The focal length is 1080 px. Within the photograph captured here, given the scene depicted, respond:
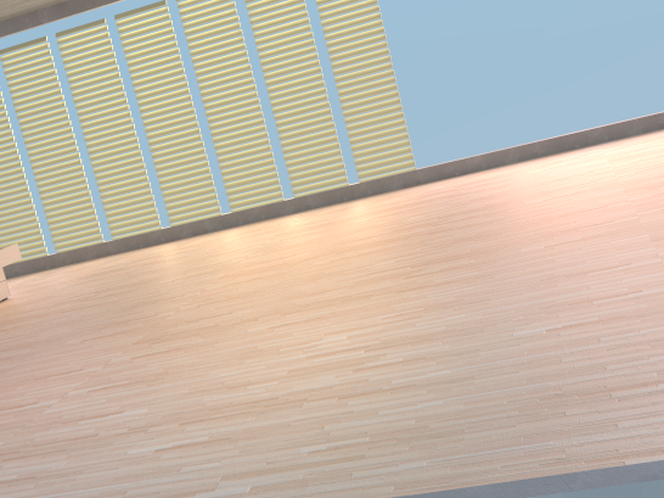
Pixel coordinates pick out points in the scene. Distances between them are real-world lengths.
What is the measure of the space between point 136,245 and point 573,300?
6.88m

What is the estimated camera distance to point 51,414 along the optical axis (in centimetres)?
451

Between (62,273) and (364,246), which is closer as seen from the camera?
(364,246)

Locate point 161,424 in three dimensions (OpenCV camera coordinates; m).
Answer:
(-0.63, 0.65, 3.95)

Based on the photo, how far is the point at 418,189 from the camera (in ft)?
31.5

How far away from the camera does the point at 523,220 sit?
6538 mm

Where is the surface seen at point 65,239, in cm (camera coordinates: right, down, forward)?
(-270, -10, 1074)

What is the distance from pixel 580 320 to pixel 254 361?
1.39 meters

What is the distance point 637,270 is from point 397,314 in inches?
40.3

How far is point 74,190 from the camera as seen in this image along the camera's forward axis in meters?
10.6

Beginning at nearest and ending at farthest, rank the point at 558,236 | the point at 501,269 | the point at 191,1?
1. the point at 501,269
2. the point at 558,236
3. the point at 191,1

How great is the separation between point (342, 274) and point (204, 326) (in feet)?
3.16

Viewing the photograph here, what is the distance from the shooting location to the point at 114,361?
17.5 ft

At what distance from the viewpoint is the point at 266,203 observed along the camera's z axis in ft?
33.8

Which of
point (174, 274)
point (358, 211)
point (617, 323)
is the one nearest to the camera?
point (617, 323)

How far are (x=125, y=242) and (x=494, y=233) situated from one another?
5.18 metres

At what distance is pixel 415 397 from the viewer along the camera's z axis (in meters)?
3.55

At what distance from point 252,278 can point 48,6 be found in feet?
15.6

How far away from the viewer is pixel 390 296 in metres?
5.27

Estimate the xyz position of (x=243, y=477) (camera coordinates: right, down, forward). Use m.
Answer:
(-0.26, 0.68, 3.15)

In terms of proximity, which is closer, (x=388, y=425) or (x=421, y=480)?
(x=421, y=480)

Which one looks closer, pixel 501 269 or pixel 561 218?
pixel 501 269

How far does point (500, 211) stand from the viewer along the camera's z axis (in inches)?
281
